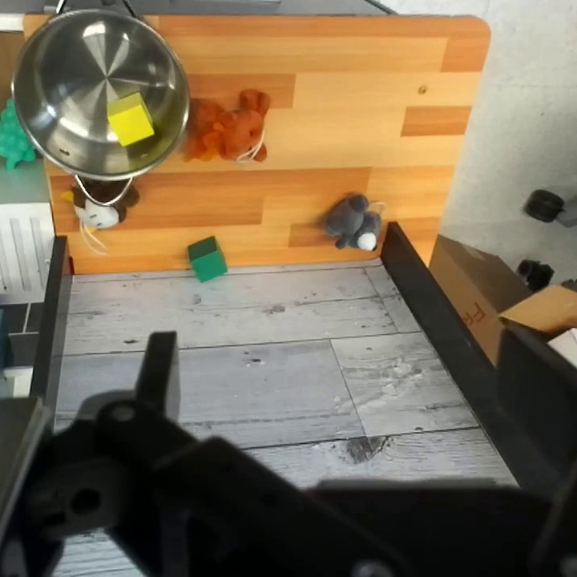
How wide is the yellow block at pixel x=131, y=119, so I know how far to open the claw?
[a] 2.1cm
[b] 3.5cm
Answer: b
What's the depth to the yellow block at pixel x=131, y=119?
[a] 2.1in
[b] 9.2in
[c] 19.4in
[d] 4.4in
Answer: c
